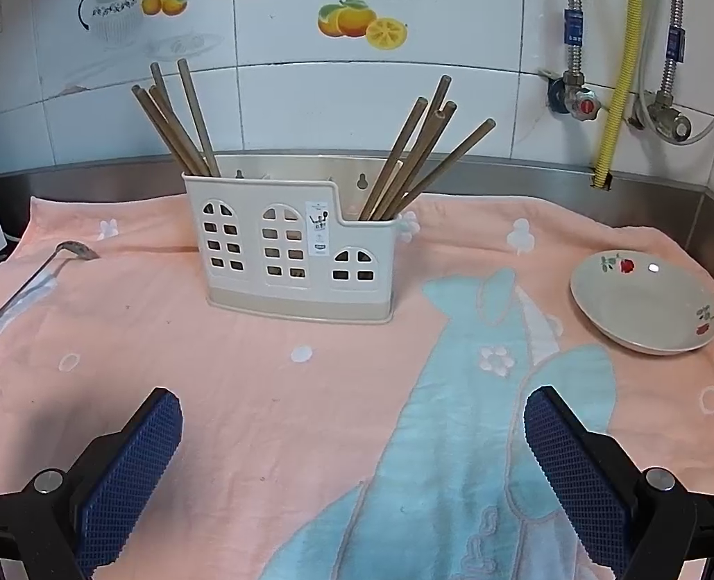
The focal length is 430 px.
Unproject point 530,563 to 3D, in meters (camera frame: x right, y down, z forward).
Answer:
(0.108, 0.171, 0.210)

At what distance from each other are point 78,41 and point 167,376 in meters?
0.467

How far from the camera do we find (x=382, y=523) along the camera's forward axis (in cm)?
24.3

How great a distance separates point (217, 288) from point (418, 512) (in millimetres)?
287

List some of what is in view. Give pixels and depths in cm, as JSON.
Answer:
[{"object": "yellow corrugated hose", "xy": [633, 9], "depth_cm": 31.5}, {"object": "glossy white tiled wall", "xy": [467, 49], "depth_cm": 41.2}]

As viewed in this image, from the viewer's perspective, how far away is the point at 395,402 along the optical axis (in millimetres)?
329

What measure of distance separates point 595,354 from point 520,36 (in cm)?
35.2

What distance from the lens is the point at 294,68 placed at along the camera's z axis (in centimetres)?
44.0

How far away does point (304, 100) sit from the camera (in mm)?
462

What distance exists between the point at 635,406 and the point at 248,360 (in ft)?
1.128

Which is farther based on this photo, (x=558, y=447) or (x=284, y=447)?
(x=284, y=447)

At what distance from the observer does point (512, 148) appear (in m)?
0.473

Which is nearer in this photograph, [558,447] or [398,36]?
[558,447]

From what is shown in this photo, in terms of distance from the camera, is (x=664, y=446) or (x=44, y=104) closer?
(x=664, y=446)

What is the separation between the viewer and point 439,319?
0.416m

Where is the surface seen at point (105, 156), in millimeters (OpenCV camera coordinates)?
(-360, -188, 513)

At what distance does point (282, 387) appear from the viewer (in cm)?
34.2

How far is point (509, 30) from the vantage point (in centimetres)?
39.2
